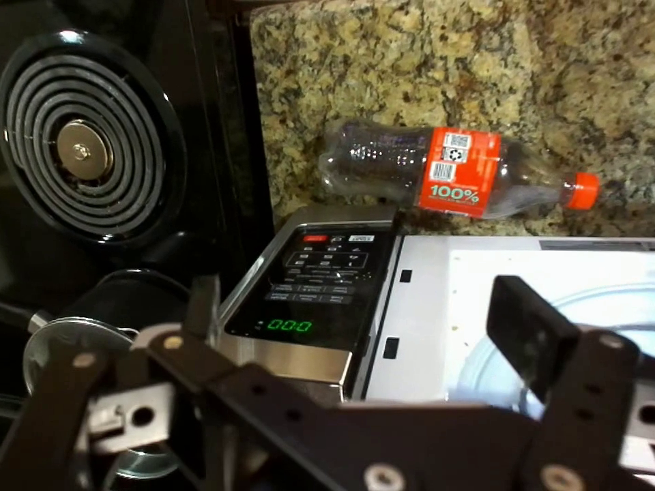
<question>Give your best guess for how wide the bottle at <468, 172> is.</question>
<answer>Roughly 6.7 centimeters.</answer>
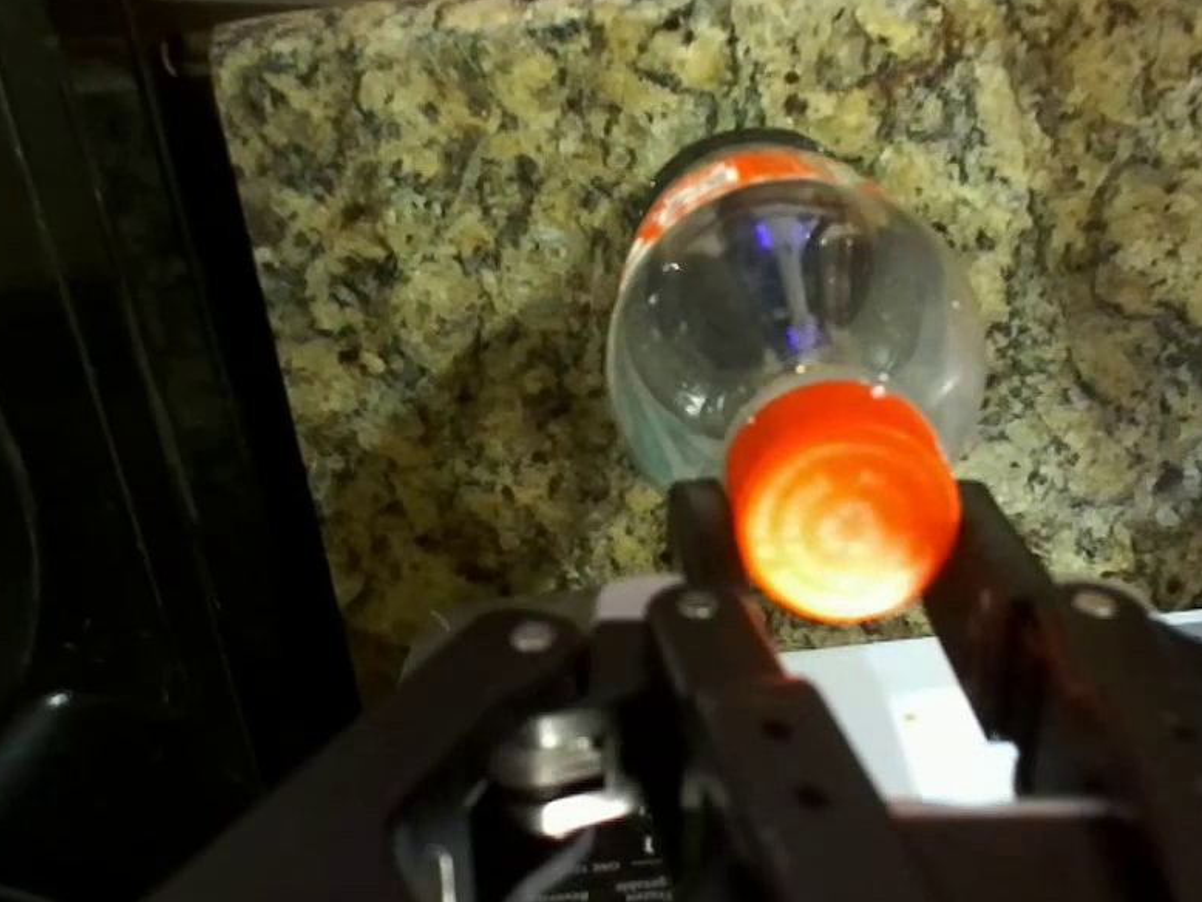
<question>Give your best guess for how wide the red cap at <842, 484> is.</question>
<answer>Roughly 3.0 centimeters.</answer>
